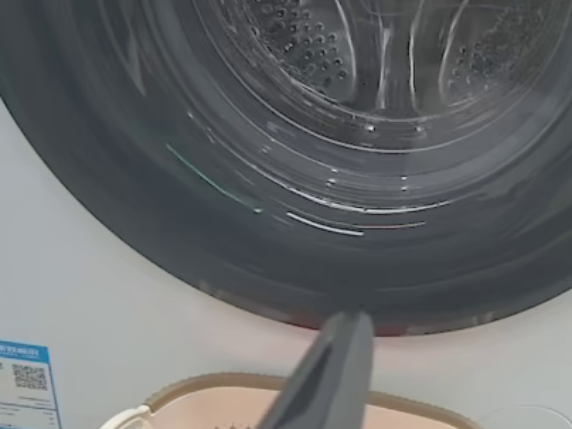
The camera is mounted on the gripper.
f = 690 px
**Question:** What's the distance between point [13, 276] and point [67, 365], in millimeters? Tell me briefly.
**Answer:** 83mm

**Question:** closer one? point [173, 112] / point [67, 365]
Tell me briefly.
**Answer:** Point [173, 112], it seems.

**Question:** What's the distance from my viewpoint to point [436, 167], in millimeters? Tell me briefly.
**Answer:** 483mm, roughly.

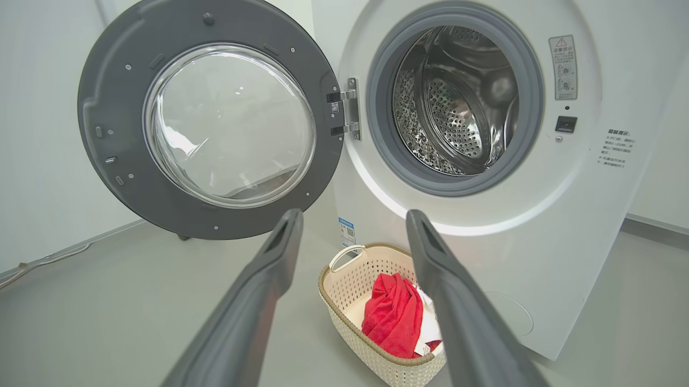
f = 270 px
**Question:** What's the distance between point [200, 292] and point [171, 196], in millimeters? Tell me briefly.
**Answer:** 425mm

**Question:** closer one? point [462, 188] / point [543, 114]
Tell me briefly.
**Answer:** Point [543, 114], it seems.

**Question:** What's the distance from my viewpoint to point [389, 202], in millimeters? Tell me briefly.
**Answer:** 592mm, roughly.

